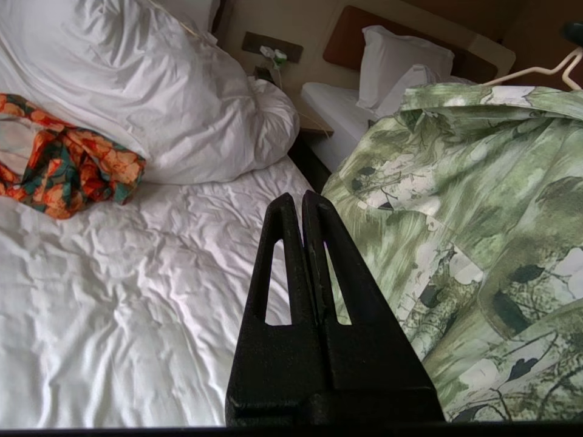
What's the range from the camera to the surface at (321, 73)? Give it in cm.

roughly 222.1 cm

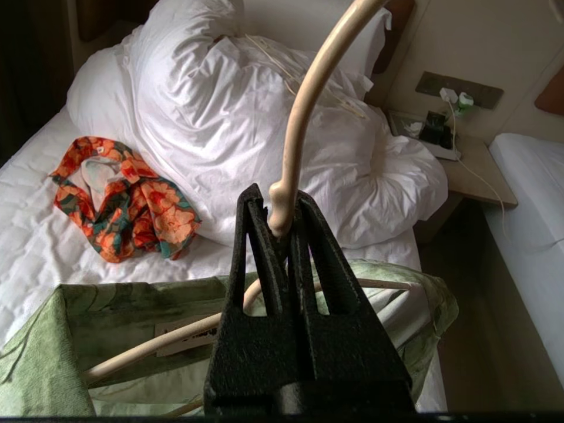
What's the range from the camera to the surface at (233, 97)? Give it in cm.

roughly 88.0 cm

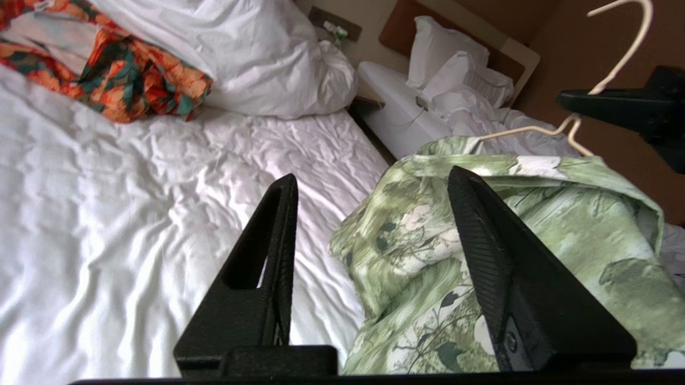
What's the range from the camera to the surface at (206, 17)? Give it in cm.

roughly 82.6 cm

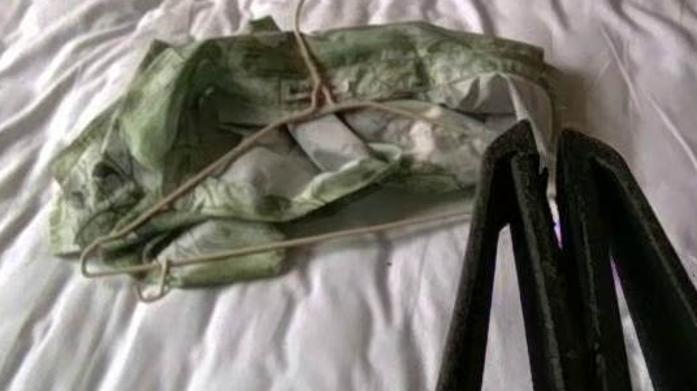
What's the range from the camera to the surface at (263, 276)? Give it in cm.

roughly 67.0 cm

